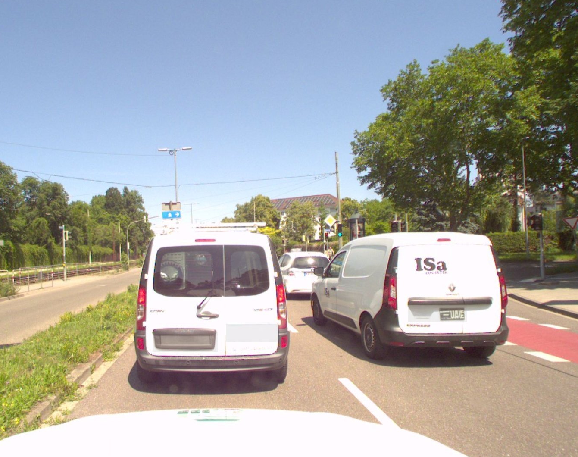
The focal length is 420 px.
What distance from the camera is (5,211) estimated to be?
3946cm

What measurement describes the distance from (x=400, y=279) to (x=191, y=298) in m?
2.86

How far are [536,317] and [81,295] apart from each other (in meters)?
14.0

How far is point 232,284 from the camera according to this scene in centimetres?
444

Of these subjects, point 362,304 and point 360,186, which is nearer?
point 362,304

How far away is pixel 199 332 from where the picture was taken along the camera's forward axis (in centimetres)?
432

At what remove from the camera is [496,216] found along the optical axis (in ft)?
251

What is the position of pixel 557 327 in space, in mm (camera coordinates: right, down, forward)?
(4831, 1877, 8942)

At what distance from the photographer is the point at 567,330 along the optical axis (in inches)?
342

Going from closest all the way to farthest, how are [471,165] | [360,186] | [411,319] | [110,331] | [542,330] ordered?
[411,319], [110,331], [542,330], [471,165], [360,186]

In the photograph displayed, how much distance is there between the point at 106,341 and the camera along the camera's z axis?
6.03 meters

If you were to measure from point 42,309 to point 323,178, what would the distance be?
1374 inches

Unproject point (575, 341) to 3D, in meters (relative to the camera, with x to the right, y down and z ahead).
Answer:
(4.45, 1.82, 7.74)

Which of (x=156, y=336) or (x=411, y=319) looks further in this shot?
(x=411, y=319)

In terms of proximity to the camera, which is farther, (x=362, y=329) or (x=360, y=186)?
(x=360, y=186)

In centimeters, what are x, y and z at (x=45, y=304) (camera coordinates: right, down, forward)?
(-804, 245, 1235)

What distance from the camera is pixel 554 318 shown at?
10.3 meters

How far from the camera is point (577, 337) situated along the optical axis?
26.2ft

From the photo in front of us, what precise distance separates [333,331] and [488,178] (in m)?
41.8

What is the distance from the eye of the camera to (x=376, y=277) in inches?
240

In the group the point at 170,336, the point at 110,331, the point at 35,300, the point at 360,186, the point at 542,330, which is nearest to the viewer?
the point at 170,336

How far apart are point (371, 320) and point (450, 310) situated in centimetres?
98

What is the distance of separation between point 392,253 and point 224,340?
8.66ft
